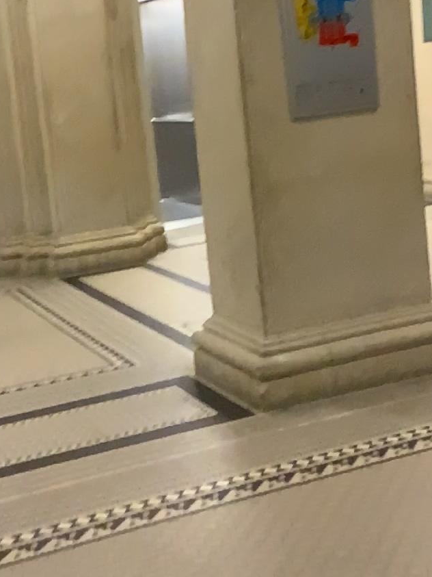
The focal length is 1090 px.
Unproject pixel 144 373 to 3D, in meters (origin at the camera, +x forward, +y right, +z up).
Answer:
(4.99, -0.32, -0.38)

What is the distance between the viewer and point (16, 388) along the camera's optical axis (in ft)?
16.3

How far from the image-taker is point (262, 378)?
4.59 meters

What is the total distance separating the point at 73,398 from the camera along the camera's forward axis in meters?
4.81

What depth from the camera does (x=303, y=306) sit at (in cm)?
461

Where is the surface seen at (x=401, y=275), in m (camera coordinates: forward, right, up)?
(4.80, 0.81, 0.06)

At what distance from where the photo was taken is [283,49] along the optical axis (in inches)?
173

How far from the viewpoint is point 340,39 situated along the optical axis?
177 inches

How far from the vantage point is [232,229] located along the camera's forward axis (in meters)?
4.57

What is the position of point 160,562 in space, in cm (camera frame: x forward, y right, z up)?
(328, -16, -79)

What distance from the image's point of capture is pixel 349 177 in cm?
461

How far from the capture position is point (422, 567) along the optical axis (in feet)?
10.2
